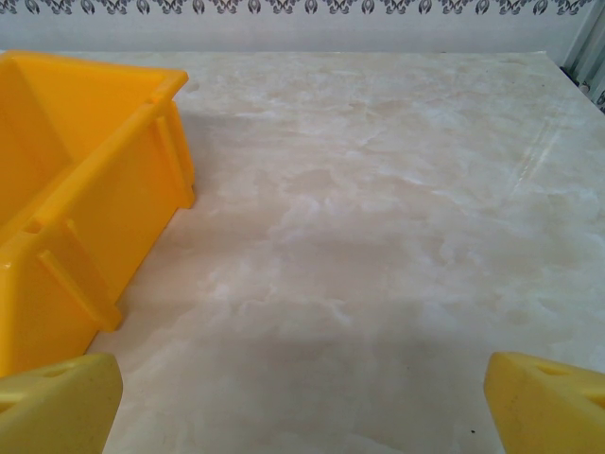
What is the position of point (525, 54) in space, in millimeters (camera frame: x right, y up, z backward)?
(244, 194, -404)

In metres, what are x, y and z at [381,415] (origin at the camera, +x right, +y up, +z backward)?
(0.034, -0.081, -0.161)

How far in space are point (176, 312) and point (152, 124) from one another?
9.7 centimetres

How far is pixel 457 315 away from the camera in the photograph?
0.635 ft

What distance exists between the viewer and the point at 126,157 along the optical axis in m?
0.17

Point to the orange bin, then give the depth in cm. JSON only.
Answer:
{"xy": [76, 189], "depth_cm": 14.6}

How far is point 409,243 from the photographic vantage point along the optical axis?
0.742 ft

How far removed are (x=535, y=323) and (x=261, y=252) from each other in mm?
152

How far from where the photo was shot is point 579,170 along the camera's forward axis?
0.27 metres

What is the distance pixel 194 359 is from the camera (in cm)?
17.8

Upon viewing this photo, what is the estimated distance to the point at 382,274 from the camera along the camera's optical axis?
21.1cm

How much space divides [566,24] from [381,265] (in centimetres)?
38.1

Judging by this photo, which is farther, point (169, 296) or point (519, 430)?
point (169, 296)

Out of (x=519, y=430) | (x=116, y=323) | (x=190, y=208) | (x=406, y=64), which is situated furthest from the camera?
(x=406, y=64)

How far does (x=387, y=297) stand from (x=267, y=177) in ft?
0.40

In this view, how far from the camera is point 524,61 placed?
0.39 metres

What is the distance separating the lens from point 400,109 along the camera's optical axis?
0.33 m

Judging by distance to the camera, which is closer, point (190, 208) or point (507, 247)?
point (507, 247)
